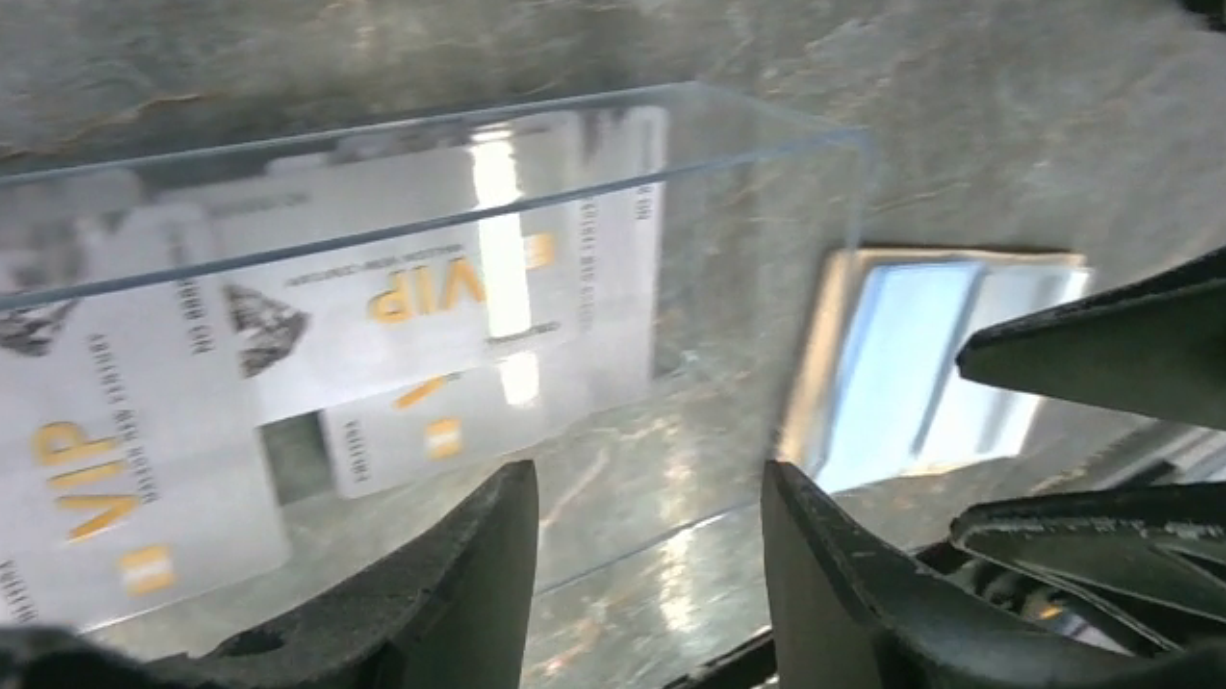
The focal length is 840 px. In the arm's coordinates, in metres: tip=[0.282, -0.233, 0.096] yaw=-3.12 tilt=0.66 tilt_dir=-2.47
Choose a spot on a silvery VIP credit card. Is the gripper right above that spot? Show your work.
Silvery VIP credit card: pixel (49, 468)
Where the gripper would land: (484, 323)
Gap right in the image ≈ -0.092 m
Gap up in the image ≈ -0.002 m
Image right, in the arm's axes = (cos(yaw), sin(yaw)) = (cos(-3.12), sin(-3.12)) = (-1.000, -0.022)
Image up, in the arm's axes = (-sin(yaw), cos(yaw)) = (0.022, -1.000)
Move = gap right · image right + gap up · image up = -0.092 · (-1.000, -0.022) + (-0.002) · (0.022, -1.000) = (0.092, 0.004) m
New position = tip + move = (0.282, -0.233) + (0.092, 0.004) = (0.374, -0.229) m
Distance to move = √(0.092² + 0.004²) = 0.092 m
Lined up (within 0.02 m)? 0.092 ≥ 0.02, so no
